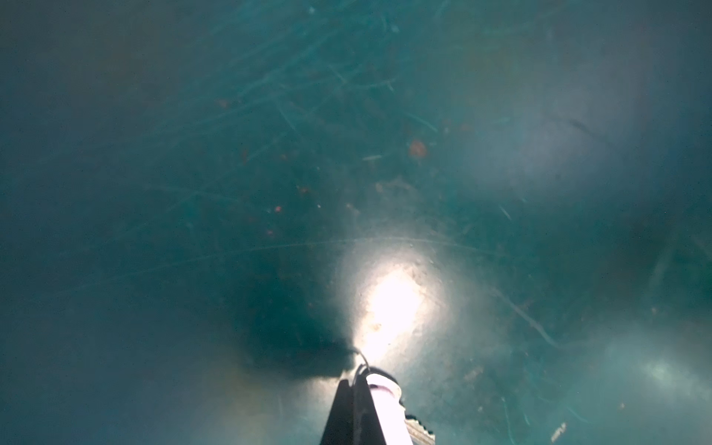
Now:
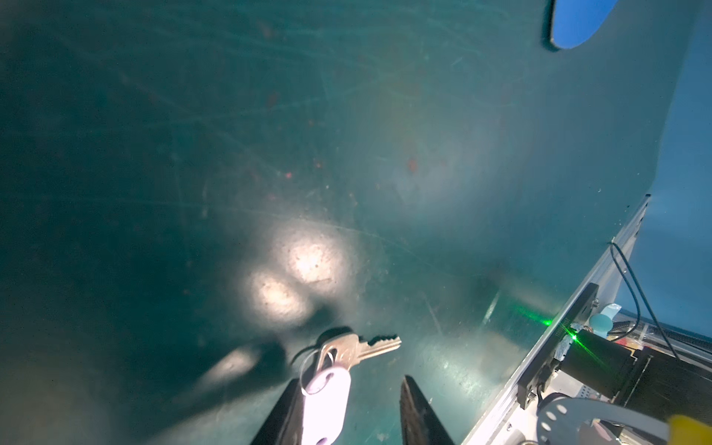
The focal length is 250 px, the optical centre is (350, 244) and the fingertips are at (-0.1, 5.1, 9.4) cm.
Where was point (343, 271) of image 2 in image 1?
[363, 282]
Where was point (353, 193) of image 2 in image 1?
[350, 203]
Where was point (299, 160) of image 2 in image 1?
[283, 193]
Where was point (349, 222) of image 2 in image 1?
[354, 232]
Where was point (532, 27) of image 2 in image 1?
out of view
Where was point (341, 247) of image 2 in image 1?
[354, 259]
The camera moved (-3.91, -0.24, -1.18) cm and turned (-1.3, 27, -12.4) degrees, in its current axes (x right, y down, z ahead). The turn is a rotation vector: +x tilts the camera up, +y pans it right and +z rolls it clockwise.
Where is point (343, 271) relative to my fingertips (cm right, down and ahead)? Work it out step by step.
Match in image 1: (363, 282)
Lens distortion: small
Corrected for the turn = (363, 282) rotated by (1.3, -27, 12.4) degrees = (231, 268)
Parallax in x = 231 - 343 = -112 px
Pixels from centre = 231 - 350 = -119 px
Depth = (focal length * move right - pixels from centre * move ahead) / parallax = (250 * (-3.91) - (-119) * (-1.18)) / (-112) = (-977.5 - 140.42) / (-112) = -1117.92 / (-112) = 10.0 cm
Right of the camera = (x - centre x) * depth / focal length = (343 - 350) * 10.0 / 250 = -0.3 cm
Down from the camera = (y - centre y) * depth / focal length = (271 - 244) * 10.0 / 250 = 1.1 cm
From the fingertips = (right, down, depth) - fingertips = (-0.3, 1.1, 10.0) - (-0.1, 5.1, 9.4) = (-0.2, -4.0, 0.6) cm
Between the fingers? no
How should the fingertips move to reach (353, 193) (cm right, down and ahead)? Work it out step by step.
Match in image 1: (350, 203)
Lens distortion: small
Corrected for the turn = (350, 203) rotated by (1.3, -27, 12.4) degrees = (235, 179)
Parallax in x = 235 - 353 = -118 px
Pixels from centre = 235 - 350 = -115 px
Depth = (focal length * move right - pixels from centre * move ahead) / parallax = (250 * (-3.91) - (-115) * (-1.18)) / (-118) = (-977.5 - 135.7) / (-118) = -1113.2 / (-118) = 9.4 cm
Right of the camera = (x - centre x) * depth / focal length = (353 - 350) * 9.4 / 250 = 0.1 cm
Down from the camera = (y - centre y) * depth / focal length = (193 - 244) * 9.4 / 250 = -1.9 cm
From the fingertips = (right, down, depth) - fingertips = (0.1, -1.9, 9.4) - (-0.1, 5.1, 9.4) = (0.2, -7.0, 0.0) cm
Between the fingers? no
